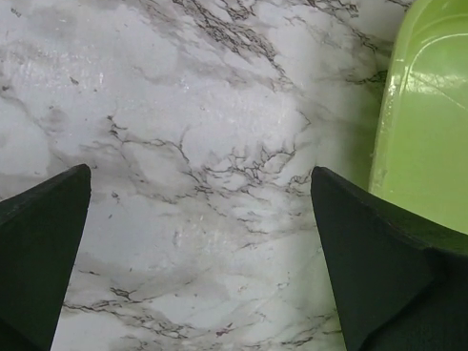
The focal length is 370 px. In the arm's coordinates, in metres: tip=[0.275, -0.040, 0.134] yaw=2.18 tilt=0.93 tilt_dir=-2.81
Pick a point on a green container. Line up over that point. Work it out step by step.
Green container: at (445, 165)
Going straight down, the gripper lands at: (148, 154)
Offset right in the image ≈ 0.244 m
Offset up in the image ≈ -0.013 m
Image right, in the arm's axes = (cos(yaw), sin(yaw)) = (cos(2.18), sin(2.18)) = (-0.572, 0.820)
Image up, in the arm's axes = (-sin(yaw), cos(yaw)) = (-0.820, -0.572)
Move = offset right × image right + offset up × image up = 0.244 × (-0.572, 0.820) + (-0.013) × (-0.820, -0.572) = (-0.129, 0.208) m
Goal = tip + move = (0.275, -0.040) + (-0.129, 0.208) = (0.146, 0.168) m
Length of the move = √((-0.129)² + 0.208²) = 0.245 m
Lined up already (within 0.02 m)? 0.245 ≥ 0.02, so no
